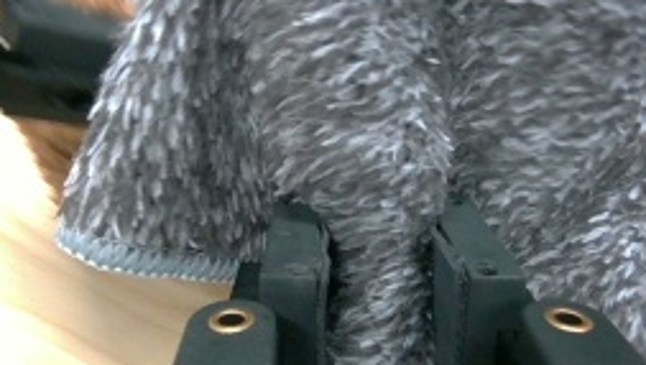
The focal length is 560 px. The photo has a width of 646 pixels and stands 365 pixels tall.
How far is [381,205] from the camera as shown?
0.089 m

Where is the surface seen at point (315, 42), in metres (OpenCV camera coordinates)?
(-0.001, -0.021, 0.085)

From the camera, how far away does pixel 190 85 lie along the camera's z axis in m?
0.089

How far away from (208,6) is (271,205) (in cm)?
3.4

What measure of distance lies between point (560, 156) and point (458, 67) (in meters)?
0.023

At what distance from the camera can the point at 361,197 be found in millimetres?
89

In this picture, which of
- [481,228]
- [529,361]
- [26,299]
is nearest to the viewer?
[529,361]

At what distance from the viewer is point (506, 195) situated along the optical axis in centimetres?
9.5

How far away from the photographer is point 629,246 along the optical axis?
0.093 m

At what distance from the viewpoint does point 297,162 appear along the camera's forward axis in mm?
90

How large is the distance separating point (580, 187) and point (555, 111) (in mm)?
14

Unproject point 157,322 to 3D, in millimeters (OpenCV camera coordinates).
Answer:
(-69, 58, 228)

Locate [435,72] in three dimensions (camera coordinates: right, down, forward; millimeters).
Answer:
(18, -18, 90)

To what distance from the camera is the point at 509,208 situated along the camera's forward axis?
0.095m

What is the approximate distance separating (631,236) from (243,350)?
0.069 meters

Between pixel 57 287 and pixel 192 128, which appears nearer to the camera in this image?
pixel 192 128

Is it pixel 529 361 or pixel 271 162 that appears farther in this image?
pixel 271 162

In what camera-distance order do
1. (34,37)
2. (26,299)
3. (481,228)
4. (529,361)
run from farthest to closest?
1. (26,299)
2. (34,37)
3. (481,228)
4. (529,361)

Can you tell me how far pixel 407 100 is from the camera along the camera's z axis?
0.286ft

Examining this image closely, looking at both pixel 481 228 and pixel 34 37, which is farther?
pixel 34 37

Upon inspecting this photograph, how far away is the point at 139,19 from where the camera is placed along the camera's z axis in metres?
0.086

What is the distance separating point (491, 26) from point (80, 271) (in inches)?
8.32
